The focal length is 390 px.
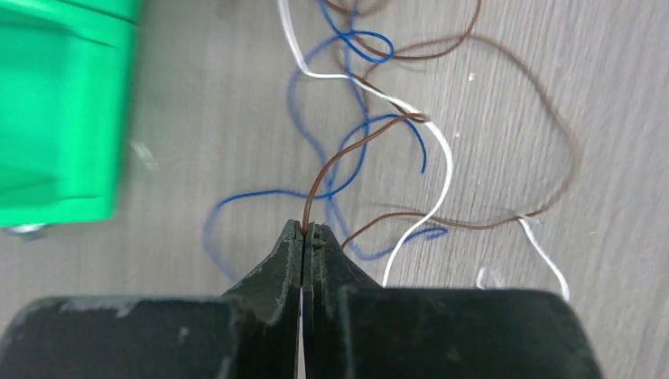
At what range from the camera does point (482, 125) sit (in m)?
0.239

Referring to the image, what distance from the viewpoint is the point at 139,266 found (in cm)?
27.2

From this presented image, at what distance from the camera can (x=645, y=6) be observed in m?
0.221

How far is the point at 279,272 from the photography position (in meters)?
0.093

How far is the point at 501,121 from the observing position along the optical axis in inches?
9.35

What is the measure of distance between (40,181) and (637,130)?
14.64 inches

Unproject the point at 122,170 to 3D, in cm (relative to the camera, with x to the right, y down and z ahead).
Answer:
(-14.6, -1.3, 26.0)

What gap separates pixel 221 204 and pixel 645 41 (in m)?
0.270

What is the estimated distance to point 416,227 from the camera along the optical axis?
0.253 meters

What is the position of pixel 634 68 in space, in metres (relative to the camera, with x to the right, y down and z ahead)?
(0.171, -0.069, 0.227)

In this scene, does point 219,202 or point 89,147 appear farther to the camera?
point 219,202

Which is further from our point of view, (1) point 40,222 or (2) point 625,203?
(2) point 625,203

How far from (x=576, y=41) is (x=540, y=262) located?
0.133 m

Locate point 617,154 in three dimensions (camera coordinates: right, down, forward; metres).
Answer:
(0.167, -0.021, 0.236)

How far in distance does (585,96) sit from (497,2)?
0.075 metres

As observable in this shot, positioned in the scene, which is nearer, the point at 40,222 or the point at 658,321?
the point at 40,222

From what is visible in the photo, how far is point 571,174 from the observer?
0.240 meters

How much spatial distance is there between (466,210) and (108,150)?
0.730 feet

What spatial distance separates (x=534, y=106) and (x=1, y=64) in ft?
1.137

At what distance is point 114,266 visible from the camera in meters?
0.274

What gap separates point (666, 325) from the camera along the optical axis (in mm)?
252
